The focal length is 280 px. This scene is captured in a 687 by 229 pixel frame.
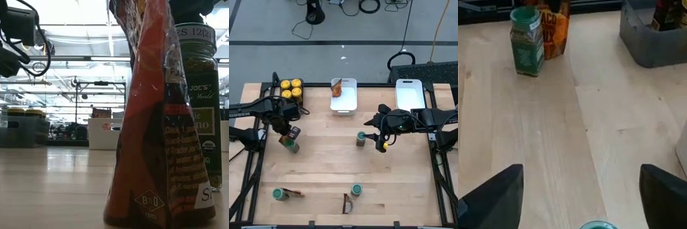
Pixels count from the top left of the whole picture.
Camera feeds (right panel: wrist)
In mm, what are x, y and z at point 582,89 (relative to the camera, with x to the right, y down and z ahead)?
(16, -41, 468)

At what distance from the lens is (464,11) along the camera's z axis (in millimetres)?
552

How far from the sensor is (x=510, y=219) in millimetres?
83

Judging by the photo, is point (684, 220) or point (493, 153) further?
point (493, 153)

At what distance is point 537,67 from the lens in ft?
1.537

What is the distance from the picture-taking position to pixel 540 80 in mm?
479

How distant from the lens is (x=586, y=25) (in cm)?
58.0

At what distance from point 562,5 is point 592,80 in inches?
5.17

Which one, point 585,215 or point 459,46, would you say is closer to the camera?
point 585,215

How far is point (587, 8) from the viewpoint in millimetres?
605

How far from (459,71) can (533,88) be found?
0.142 metres

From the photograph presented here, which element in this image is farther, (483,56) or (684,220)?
(483,56)

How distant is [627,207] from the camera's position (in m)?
0.346

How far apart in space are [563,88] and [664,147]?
185mm

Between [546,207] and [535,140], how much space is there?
0.103m

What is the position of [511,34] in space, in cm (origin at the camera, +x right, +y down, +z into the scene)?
(-9.4, -12.3, 42.5)

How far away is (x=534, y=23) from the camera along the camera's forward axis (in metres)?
0.411
